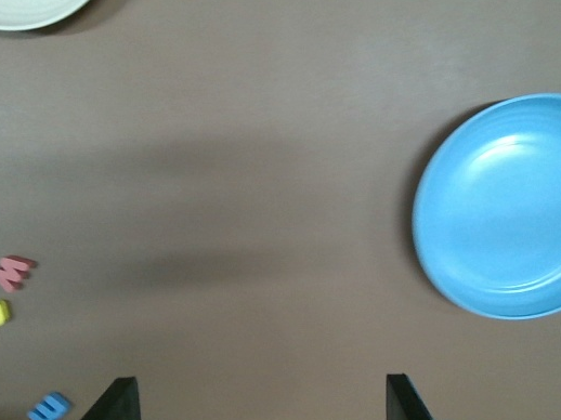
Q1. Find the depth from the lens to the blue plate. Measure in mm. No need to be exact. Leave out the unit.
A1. 370

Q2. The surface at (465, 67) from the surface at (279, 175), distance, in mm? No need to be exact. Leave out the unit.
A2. 181

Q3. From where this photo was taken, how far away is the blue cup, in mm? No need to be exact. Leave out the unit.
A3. not in this picture

